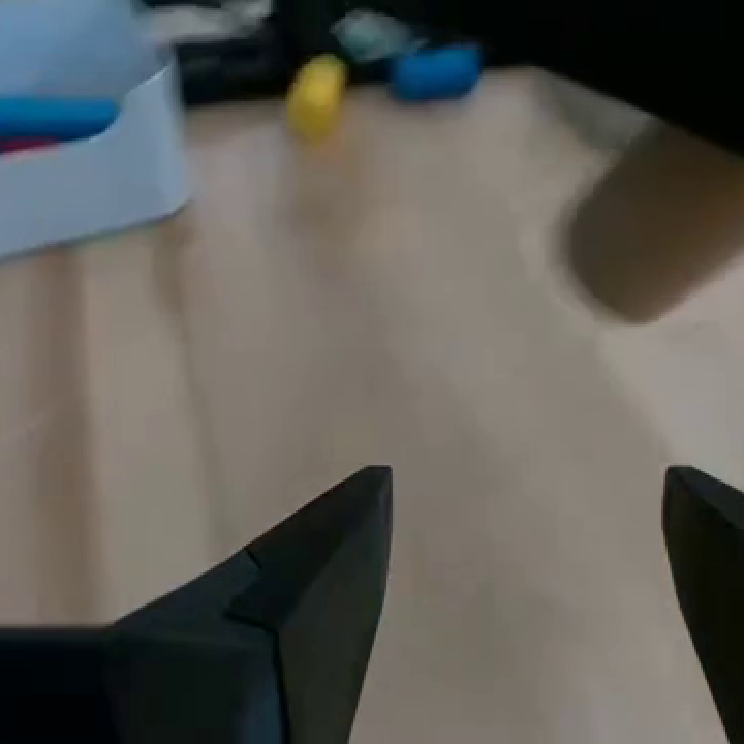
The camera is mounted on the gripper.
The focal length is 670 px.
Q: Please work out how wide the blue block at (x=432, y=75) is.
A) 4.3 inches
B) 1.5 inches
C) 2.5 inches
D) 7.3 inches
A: B
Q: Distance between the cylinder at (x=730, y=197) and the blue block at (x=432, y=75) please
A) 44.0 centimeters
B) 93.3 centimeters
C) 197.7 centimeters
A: A
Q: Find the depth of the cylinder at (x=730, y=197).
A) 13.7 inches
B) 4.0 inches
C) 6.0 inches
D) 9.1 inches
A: B
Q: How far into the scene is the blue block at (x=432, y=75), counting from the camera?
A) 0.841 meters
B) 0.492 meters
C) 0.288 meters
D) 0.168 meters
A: B
